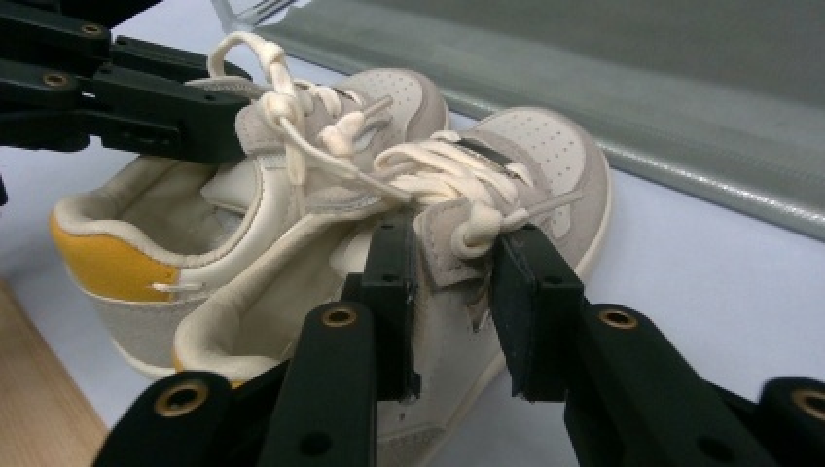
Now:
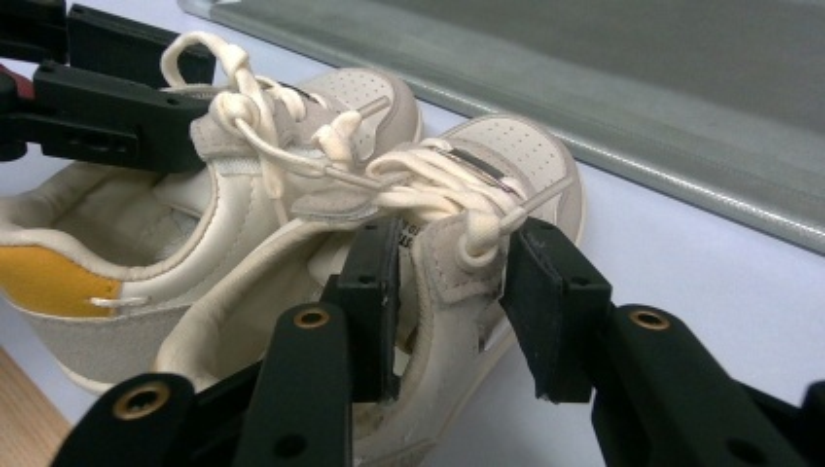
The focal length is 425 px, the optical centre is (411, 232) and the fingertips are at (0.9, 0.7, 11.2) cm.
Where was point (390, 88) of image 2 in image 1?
[418, 86]
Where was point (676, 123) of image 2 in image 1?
[735, 125]
